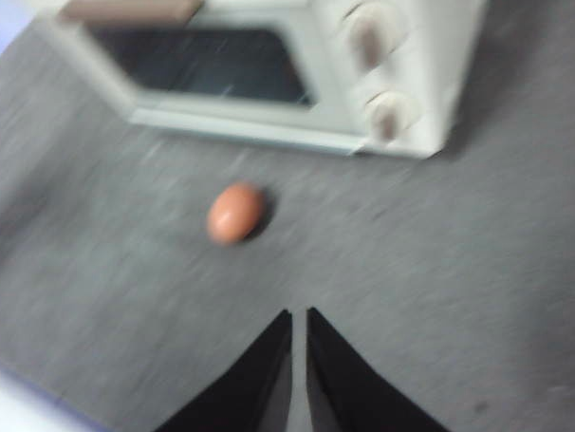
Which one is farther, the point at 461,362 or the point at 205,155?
the point at 205,155

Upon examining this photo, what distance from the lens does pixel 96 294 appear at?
1.410ft

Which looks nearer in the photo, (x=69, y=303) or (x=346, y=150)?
(x=346, y=150)

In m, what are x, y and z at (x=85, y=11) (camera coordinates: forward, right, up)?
(0.329, -0.152, 0.154)

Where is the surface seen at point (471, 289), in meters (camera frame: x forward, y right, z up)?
(0.316, 0.136, -0.054)

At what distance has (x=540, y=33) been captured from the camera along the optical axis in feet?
1.377

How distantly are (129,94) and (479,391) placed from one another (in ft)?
1.463

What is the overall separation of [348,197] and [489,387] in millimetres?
190

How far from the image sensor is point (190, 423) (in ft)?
0.228

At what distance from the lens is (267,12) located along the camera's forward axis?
29.3 cm

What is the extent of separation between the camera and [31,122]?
640mm

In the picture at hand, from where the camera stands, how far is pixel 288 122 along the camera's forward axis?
0.402m

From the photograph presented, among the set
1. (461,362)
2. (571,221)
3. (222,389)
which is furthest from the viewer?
(571,221)

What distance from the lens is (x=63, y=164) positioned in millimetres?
560

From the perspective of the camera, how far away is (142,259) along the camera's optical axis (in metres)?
0.434

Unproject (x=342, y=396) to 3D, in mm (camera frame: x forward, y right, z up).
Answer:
(76, 10, -32)

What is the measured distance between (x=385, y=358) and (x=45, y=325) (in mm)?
334

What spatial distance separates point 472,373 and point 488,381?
0.011 metres

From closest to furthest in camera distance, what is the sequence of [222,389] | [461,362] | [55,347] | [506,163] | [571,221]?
[222,389], [461,362], [571,221], [506,163], [55,347]

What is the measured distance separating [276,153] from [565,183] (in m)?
0.263

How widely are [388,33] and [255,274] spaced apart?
223 mm

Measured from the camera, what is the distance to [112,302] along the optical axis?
1.372ft
